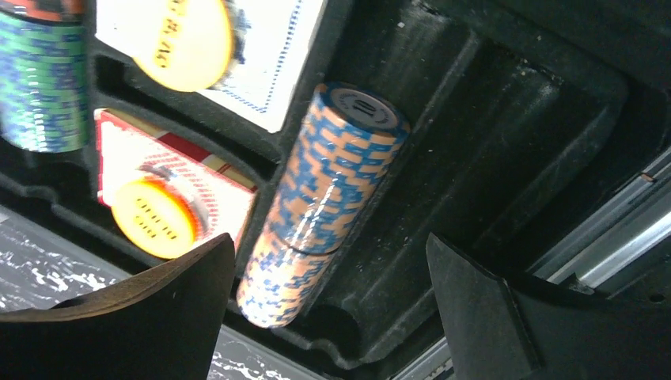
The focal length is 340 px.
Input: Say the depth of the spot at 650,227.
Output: 10.1 centimeters, roughly.
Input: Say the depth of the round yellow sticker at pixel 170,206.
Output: 17.4 centimeters, roughly.
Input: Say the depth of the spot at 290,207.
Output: 14.7 centimeters, roughly.
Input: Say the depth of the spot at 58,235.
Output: 20.2 centimeters, roughly.
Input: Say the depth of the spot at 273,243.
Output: 16.0 centimeters, roughly.
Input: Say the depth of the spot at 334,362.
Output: 20.7 centimeters, roughly.
